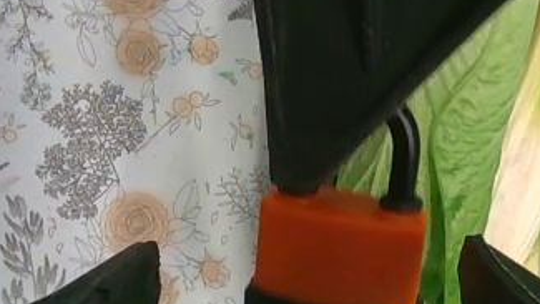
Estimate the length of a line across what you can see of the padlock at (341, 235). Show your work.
Physical size ≈ 4.1 cm
Edges: (259, 228), (425, 243)
Size in the image = √((425 - 259)² + (243 - 228)²) = 167 px
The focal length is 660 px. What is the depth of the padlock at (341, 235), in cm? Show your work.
Distance = focal length × physical size / size in the image = 660 × 4.1 / 167 = 16.2 cm
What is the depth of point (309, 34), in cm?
13.9
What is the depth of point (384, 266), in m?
0.157
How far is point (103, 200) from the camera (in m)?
0.394
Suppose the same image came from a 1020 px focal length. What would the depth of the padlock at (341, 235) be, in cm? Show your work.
Distance = focal length × physical size / size in the image = 1020 × 4.1 / 167 = 25.0 cm
